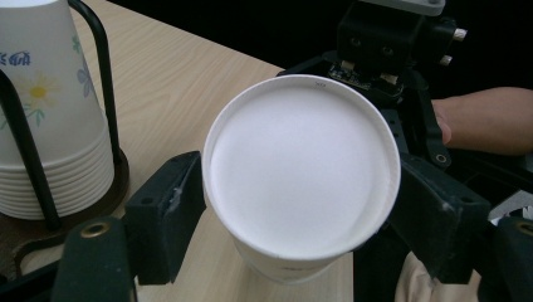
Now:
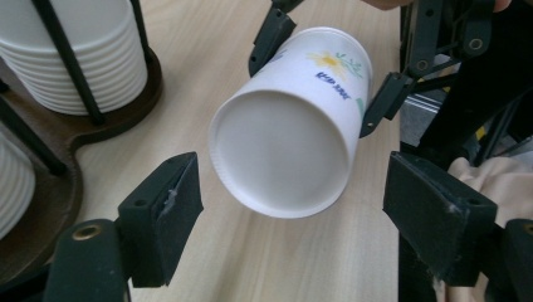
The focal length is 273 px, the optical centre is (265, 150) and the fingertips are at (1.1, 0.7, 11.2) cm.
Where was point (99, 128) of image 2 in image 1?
[54, 234]
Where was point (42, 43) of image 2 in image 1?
[13, 162]
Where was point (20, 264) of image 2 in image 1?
out of view
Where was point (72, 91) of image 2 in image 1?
[32, 199]
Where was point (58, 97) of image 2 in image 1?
[17, 205]
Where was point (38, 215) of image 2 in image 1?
out of view
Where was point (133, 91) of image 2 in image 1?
[97, 194]
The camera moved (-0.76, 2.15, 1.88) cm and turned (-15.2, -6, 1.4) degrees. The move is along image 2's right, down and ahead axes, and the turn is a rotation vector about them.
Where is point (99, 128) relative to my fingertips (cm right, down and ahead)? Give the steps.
Match in image 1: (54, 234)
Lens distortion: small
With the camera's turn undone = (54, 234) rotated by (15.2, 6, -1.4) degrees = (105, 160)
Parallax in y = 160 - 128 = 32 px
Pixels from centre = 160 - 150 = 10 px
Depth = (focal length · move down - pixels from centre · move ahead) / parallax = (273 · 2.15 - 10 · 1.88) / 32 = (586.95 - 18.8) / 32 = 568.15 / 32 = 17.8 cm
Right of the camera = (x - centre x) · depth / focal length = (99 - 265) · 17.8 / 273 = -10.8 cm
Down from the camera = (y - centre y) · depth / focal length = (128 - 150) · 17.8 / 273 = -1.4 cm
From the fingertips = (right, down, depth) - fingertips = (-10.8, -1.4, 17.8) - (1.1, 0.7, 11.2) = (-11.9, -2.1, 6.6) cm
Between the fingers? no
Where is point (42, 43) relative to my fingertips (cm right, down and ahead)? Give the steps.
Match in image 1: (13, 162)
Lens distortion: small
With the camera's turn undone = (13, 162) rotated by (15.2, 6, -1.4) degrees = (57, 96)
Parallax in y = 96 - 43 = 53 px
Pixels from centre = 96 - 150 = -54 px
Depth = (focal length · move down - pixels from centre · move ahead) / parallax = (273 · 2.15 - (-54) · 1.88) / 53 = (586.95 - (-101.52)) / 53 = 688.47 / 53 = 13.0 cm
Right of the camera ≈ -10.8 cm
Down from the camera ≈ -5.2 cm
From the fingertips = (right, down, depth) - fingertips = (-10.8, -5.2, 13.0) - (1.1, 0.7, 11.2) = (-11.9, -5.9, 1.8) cm
Between the fingers? no
